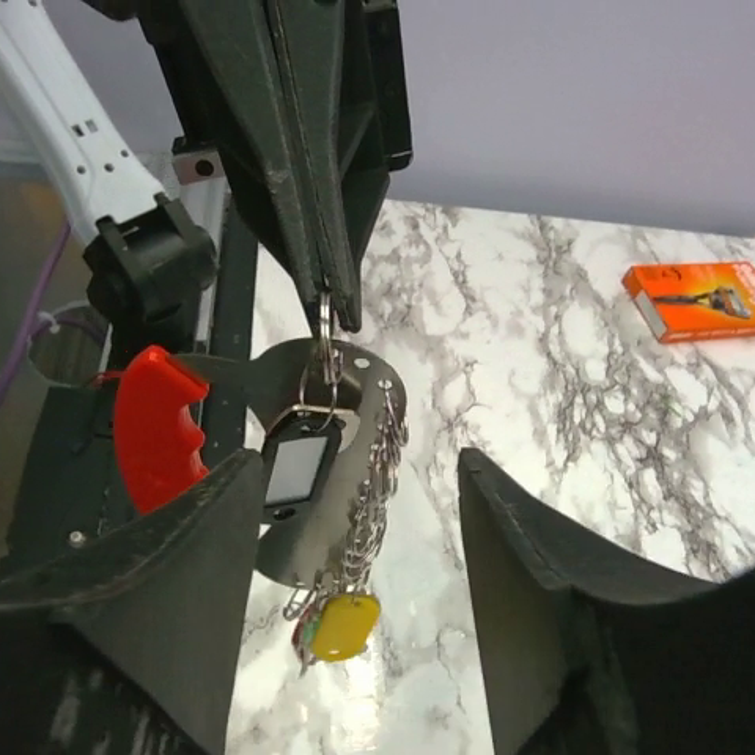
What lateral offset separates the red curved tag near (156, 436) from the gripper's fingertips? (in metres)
left: 0.063 m
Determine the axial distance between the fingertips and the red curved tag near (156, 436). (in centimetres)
approximately 2.8 cm
